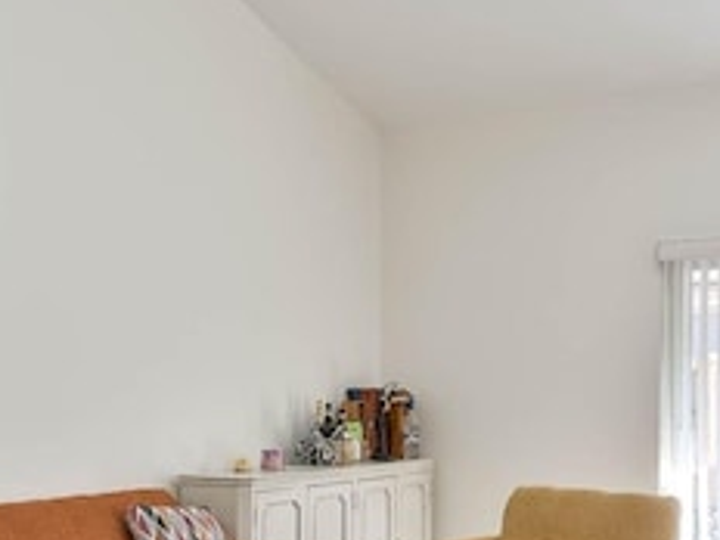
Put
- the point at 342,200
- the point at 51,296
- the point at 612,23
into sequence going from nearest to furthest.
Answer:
the point at 51,296
the point at 612,23
the point at 342,200

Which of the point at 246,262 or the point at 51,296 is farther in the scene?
the point at 246,262

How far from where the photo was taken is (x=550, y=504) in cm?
431

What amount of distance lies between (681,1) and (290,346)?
2.32 m

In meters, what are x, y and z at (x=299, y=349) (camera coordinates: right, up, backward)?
(-0.30, -0.40, -5.25)

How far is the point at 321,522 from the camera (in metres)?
4.70

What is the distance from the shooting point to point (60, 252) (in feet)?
13.2

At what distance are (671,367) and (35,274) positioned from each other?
114 inches

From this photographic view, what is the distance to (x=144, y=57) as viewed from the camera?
452cm

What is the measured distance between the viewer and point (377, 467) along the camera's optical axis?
5.12m

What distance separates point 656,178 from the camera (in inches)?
202

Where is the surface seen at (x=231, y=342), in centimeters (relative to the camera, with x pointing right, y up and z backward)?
(-59, -34, -483)

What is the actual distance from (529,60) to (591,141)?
1.77 ft

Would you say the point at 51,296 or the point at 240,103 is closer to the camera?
the point at 51,296

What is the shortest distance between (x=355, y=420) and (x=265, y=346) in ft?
2.10

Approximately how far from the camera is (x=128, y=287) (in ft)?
14.2

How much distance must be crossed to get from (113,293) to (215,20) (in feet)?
4.68

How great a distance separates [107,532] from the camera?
379 centimetres

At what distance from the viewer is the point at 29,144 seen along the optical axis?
3.97 metres

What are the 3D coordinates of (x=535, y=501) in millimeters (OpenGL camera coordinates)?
(730, -969, -4358)

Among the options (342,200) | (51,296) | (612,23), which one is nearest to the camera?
(51,296)

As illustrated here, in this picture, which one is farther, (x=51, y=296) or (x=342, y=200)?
(x=342, y=200)

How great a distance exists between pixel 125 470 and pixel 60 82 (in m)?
1.53
